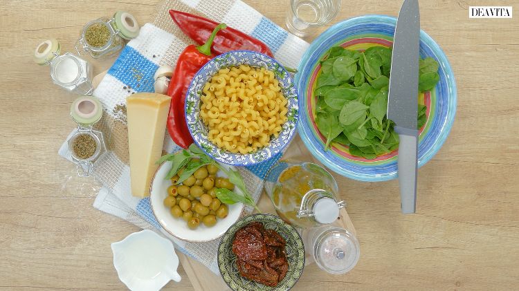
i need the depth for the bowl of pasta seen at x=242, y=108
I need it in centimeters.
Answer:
~83.4 cm
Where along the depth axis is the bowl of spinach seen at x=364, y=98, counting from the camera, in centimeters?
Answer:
~82.2 cm
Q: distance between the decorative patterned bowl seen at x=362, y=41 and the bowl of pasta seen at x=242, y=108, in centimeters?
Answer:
~21.2 cm
